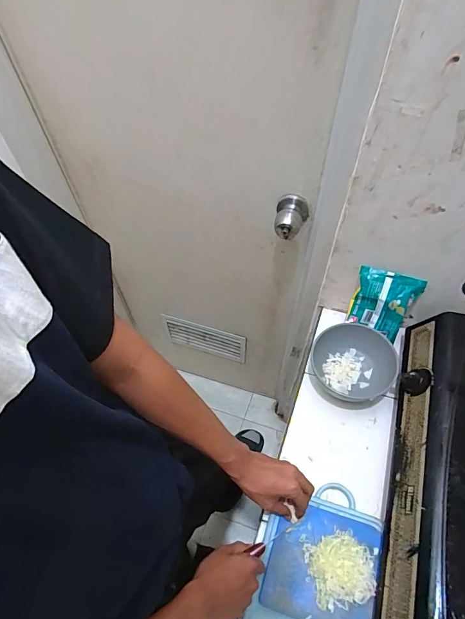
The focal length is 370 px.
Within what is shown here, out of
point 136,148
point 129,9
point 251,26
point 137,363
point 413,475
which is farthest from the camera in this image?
point 136,148

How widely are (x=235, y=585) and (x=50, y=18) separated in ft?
3.139

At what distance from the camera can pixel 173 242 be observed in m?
1.005

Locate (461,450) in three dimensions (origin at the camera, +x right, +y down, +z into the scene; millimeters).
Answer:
(350, 219, 543)

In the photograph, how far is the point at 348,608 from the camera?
1.630 feet

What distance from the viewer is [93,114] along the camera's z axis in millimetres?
836

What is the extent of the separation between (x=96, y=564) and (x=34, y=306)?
0.227 metres

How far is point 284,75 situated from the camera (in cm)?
63.9

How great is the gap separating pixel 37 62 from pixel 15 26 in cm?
5.6

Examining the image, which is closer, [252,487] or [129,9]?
[252,487]

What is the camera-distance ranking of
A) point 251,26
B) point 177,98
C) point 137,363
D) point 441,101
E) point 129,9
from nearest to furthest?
1. point 137,363
2. point 441,101
3. point 251,26
4. point 129,9
5. point 177,98

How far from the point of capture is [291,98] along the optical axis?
2.183 ft

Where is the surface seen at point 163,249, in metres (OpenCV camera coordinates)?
(-0.183, -0.148, 1.033)

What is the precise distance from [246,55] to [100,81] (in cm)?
31.2

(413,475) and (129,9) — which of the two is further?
(129,9)

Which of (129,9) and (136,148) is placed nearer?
(129,9)

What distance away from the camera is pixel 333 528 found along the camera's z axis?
1.835 ft

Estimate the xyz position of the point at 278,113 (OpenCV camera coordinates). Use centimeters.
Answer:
(8.0, -32.6, 70.1)

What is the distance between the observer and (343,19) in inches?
21.02

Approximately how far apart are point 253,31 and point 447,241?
436mm

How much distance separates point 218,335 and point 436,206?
817mm

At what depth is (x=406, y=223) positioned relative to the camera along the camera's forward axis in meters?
0.630

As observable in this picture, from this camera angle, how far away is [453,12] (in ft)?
1.421
